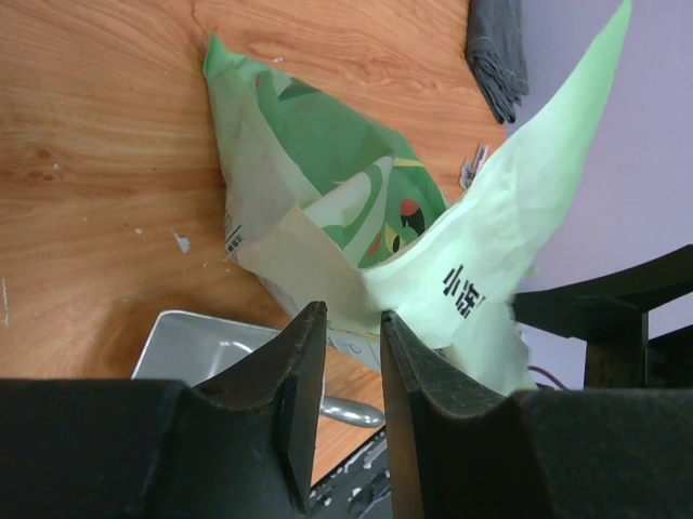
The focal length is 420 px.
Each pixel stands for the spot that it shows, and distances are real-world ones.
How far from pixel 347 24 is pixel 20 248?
0.318 metres

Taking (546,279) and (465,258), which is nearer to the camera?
(465,258)

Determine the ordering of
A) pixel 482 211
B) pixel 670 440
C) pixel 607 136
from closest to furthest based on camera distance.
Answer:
pixel 670 440, pixel 482 211, pixel 607 136

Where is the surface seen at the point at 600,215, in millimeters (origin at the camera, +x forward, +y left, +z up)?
(705, -415, 80)

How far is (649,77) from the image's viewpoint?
63.9 centimetres

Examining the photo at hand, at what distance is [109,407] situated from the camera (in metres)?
0.033

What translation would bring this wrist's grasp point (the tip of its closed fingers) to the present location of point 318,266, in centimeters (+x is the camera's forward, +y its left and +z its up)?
(1.7, 1.3, 1.7)

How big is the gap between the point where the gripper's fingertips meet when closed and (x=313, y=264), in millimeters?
32

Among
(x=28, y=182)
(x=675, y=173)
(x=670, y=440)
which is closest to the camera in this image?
(x=670, y=440)

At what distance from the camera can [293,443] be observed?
81 mm

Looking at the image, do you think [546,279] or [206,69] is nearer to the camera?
[206,69]

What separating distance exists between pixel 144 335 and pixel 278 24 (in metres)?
0.244

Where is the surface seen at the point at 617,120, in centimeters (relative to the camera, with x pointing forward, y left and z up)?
(67.0, -42.4, 22.9)

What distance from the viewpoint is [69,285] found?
215mm

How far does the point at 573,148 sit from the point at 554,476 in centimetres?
14.5

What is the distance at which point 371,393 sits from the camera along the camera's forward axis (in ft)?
1.417

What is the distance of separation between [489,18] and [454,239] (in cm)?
57.7

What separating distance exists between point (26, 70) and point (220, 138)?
3.80 inches

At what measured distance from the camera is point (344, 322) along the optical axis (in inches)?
6.37

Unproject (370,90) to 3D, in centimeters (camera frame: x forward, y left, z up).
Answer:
(41.3, -1.7, 17.0)

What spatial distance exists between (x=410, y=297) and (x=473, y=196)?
1.61 inches

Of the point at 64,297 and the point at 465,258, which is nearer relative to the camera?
the point at 465,258

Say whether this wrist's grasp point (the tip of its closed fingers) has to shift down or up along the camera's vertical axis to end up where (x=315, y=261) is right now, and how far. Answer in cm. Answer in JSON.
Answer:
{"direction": "up", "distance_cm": 1.9}

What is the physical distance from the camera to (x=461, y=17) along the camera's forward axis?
0.570 m

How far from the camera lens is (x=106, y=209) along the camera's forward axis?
22.7cm

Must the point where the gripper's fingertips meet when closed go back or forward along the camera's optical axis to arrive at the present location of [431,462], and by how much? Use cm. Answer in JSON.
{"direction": "back", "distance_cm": 9.2}

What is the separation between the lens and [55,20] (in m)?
0.206
